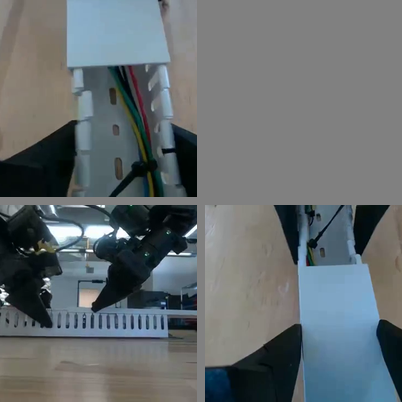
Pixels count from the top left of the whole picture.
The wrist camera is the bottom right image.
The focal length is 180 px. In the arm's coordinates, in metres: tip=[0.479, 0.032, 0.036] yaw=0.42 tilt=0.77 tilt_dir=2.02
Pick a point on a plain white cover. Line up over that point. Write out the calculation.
Plain white cover: pixel (338, 320)
Going straight down, the gripper lands at: (343, 334)
Gap right in the image ~ -0.003 m
Gap up in the image ~ 0.007 m
Image right, in the arm's axes = (cos(yaw), sin(yaw)) = (cos(0.42), sin(0.42)) = (0.913, 0.408)
Image up, in the arm's axes = (-sin(yaw), cos(yaw)) = (-0.408, 0.913)
Move = gap right * image right + gap up * image up = -0.003 * (0.913, 0.408) + 0.007 * (-0.408, 0.913) = (-0.006, 0.005) m
Goal = tip + move = (0.479, 0.032) + (-0.006, 0.005) = (0.473, 0.037) m
Distance to move = sqrt((-0.006)**2 + 0.005**2) = 0.008 m
Lined up to begin with (within 0.02 m)? 0.008 < 0.02, so yes
